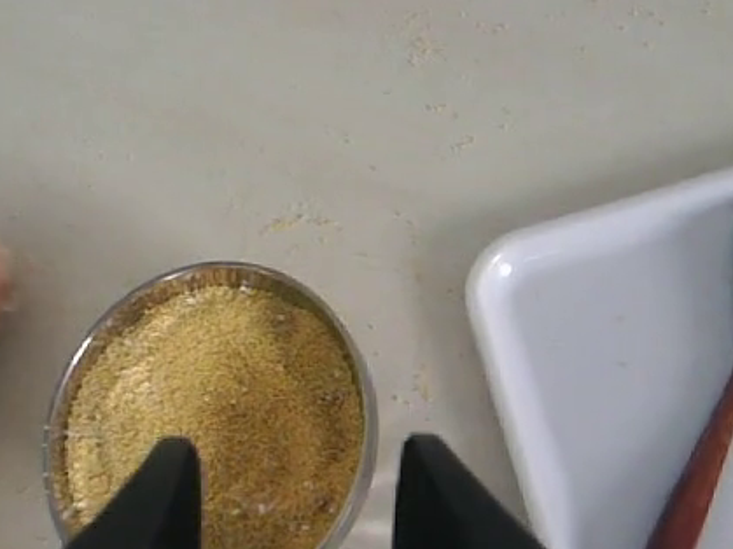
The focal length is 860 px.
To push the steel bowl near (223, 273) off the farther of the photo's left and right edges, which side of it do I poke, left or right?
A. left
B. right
A
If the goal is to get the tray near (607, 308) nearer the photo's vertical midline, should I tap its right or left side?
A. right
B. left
A
